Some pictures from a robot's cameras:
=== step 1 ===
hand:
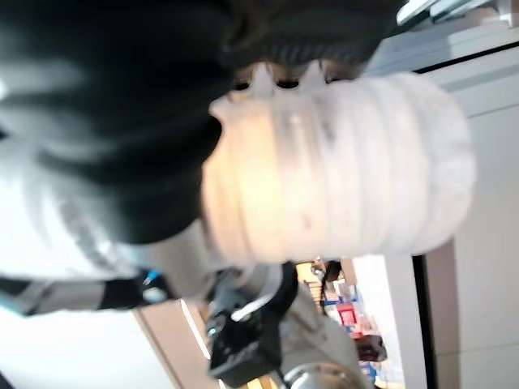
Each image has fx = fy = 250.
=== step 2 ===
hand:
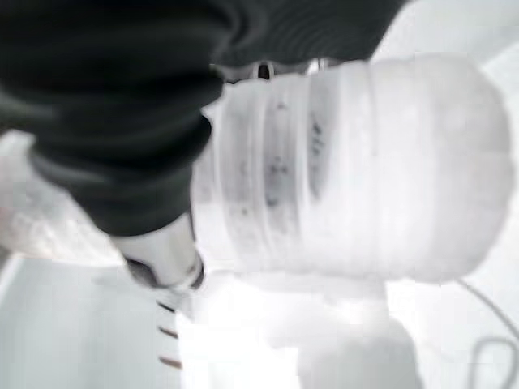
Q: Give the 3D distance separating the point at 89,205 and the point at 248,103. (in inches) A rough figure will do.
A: approx. 2 in
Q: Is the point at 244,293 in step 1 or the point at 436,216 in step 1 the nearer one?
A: the point at 436,216 in step 1
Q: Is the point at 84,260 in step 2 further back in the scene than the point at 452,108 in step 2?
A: yes
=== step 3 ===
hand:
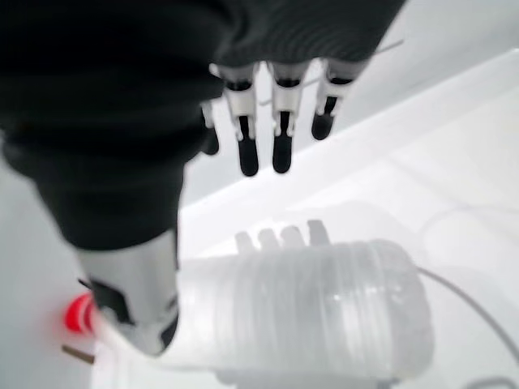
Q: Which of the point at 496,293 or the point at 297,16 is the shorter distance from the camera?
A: the point at 297,16
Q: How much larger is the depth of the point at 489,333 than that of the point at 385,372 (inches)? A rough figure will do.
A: approx. 4 in
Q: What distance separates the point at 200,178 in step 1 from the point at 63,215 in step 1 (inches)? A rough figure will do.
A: approx. 2 in
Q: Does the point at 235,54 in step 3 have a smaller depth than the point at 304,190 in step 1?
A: yes
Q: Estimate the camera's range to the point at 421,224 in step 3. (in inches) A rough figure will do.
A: approx. 12 in
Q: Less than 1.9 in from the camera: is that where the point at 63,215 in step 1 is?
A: no
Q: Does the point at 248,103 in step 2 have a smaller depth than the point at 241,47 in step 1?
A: no
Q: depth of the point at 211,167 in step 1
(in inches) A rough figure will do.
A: approx. 3 in
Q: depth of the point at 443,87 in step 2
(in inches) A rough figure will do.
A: approx. 3 in
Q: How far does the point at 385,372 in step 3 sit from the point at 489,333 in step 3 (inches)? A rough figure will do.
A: approx. 8 in
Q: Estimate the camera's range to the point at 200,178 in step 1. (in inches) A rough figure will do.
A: approx. 3 in
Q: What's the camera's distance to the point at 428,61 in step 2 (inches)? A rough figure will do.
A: approx. 3 in
